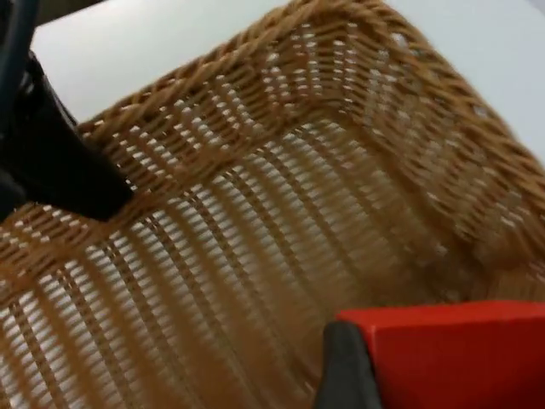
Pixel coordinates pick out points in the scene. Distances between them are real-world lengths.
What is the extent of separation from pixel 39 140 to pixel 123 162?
0.218 feet

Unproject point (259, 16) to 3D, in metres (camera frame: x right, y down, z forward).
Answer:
(-0.014, -0.226, 0.581)

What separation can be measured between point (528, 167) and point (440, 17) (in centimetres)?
39.7

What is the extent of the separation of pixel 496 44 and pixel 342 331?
54.9 cm

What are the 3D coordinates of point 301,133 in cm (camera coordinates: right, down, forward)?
(1.9, -5.6, 33.5)

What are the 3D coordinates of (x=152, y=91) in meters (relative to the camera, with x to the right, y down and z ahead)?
(-0.059, -0.063, 0.258)

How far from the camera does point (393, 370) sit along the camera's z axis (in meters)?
0.097

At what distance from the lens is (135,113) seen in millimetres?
253

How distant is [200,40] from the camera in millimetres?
566

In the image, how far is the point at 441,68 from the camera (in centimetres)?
26.0

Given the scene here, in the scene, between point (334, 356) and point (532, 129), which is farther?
point (532, 129)

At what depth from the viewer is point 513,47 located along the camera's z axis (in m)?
0.558

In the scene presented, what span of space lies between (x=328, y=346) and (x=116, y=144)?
19.2 cm

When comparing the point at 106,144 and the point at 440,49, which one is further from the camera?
the point at 440,49

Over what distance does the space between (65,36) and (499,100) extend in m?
0.461

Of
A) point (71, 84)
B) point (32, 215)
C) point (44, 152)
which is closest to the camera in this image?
point (44, 152)

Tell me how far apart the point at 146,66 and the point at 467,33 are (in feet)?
1.134

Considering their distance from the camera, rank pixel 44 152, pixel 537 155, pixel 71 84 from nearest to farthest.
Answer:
pixel 44 152 → pixel 537 155 → pixel 71 84

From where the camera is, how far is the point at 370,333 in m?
0.099

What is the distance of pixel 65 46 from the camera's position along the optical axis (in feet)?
1.846

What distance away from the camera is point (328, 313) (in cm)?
31.1

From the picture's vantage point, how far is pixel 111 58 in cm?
55.5
